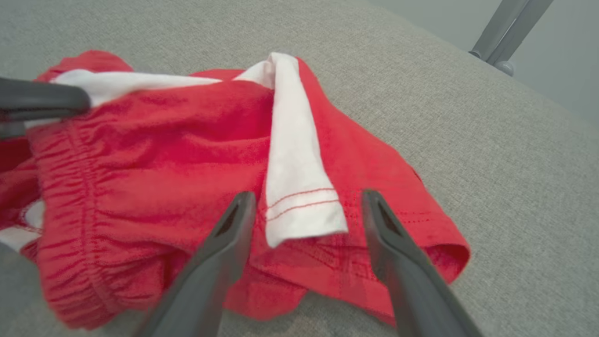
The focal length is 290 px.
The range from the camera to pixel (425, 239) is 0.131 meters.
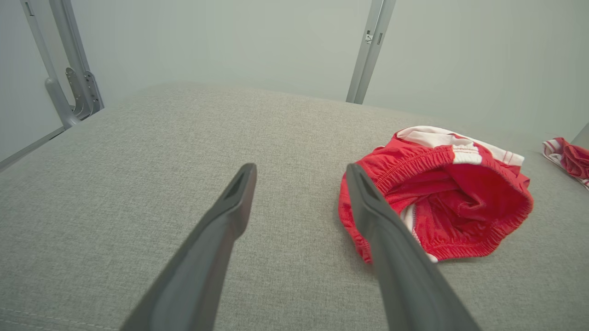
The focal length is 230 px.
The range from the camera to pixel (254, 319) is 0.169 meters.
